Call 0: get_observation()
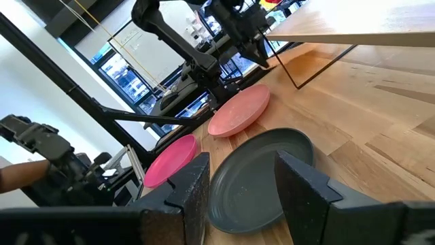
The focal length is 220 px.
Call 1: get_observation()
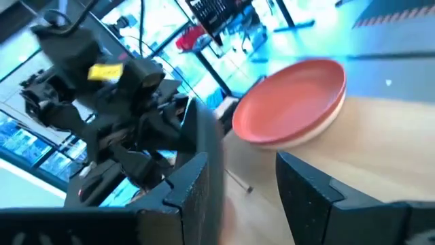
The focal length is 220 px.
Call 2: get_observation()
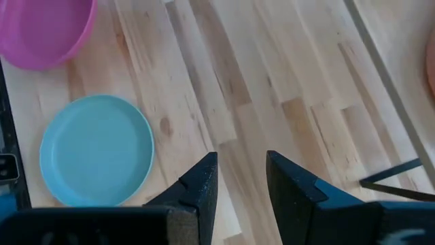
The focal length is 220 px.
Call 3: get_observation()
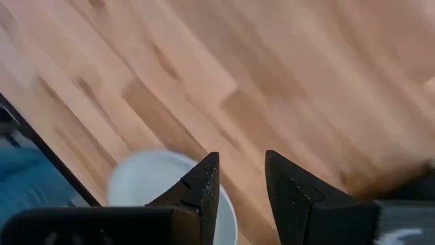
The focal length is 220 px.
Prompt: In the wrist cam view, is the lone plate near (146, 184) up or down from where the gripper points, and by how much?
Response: Should be 141 mm down.

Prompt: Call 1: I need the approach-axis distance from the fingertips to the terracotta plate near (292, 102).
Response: 267 mm along the approach axis.

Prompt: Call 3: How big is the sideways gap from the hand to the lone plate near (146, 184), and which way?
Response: I'd say 120 mm to the left.

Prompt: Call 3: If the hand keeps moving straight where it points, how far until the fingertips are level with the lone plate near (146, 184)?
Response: Roughly 176 mm.

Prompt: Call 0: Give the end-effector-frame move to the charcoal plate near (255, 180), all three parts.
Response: Shift 45 mm to the right, 160 mm down and 213 mm forward.

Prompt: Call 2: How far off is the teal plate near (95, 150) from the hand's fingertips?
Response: About 346 mm straight-line.

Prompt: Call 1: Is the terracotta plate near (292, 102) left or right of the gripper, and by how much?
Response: Estimate: 110 mm to the right.

